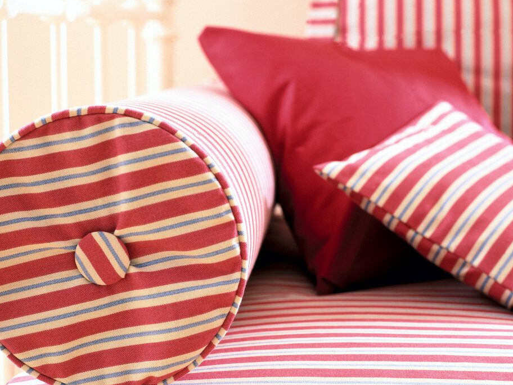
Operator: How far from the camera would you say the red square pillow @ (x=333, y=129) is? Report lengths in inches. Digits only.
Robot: 37.1
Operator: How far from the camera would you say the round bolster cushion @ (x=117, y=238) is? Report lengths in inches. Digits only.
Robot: 24.2
